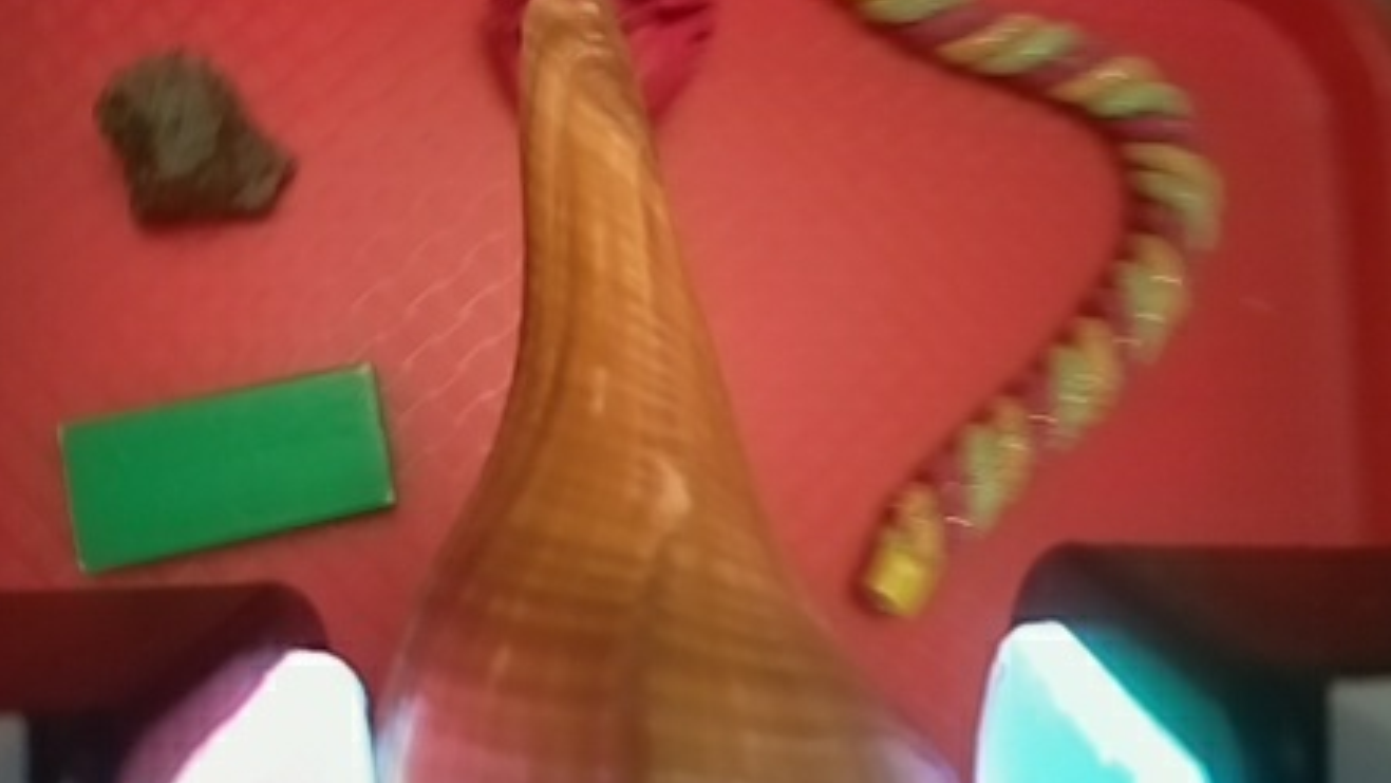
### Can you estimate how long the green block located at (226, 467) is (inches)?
2.4 inches

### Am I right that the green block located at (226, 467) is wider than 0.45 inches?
yes

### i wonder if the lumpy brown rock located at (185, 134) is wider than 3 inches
no

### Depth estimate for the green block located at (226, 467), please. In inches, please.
7.9 inches

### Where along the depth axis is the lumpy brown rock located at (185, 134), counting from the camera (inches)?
7.6 inches

